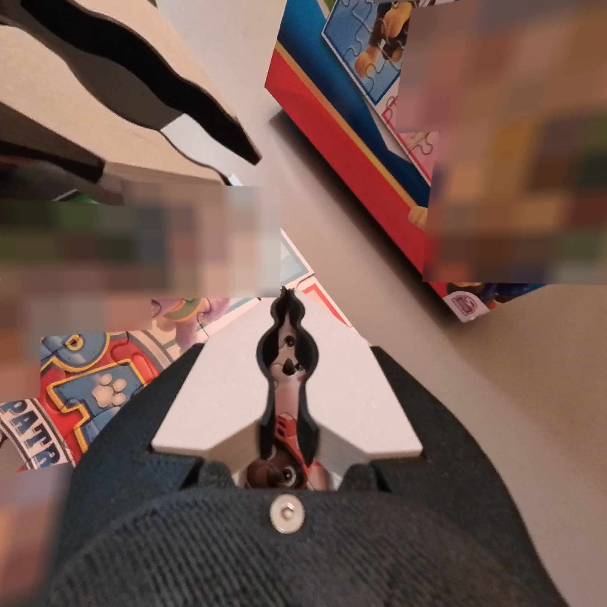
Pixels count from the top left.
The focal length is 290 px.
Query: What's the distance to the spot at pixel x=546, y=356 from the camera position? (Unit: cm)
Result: Approx. 17.0 centimetres
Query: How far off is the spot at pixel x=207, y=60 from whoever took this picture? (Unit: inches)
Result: Approx. 7.7 inches
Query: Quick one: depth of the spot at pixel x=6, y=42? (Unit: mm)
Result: Approx. 80 millimetres
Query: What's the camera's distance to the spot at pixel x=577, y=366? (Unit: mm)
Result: Approx. 171 millimetres
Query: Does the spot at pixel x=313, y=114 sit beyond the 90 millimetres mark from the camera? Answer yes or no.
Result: Yes
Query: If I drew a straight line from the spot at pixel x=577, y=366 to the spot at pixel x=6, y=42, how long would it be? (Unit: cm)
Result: Approx. 27.9 centimetres
